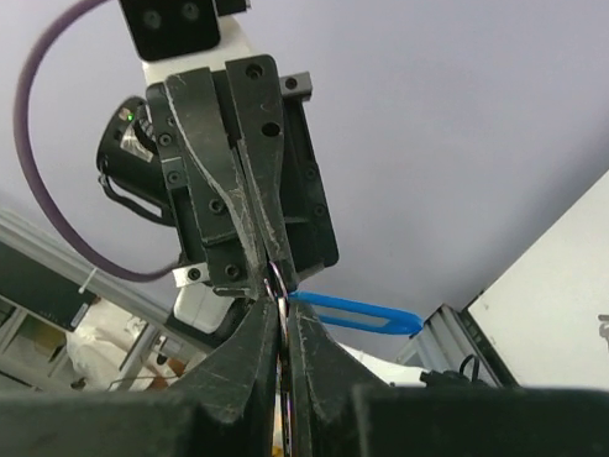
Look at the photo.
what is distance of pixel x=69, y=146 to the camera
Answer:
About 0.712 m.
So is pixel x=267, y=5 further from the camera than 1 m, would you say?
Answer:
No.
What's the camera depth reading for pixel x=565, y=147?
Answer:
About 0.768 m.
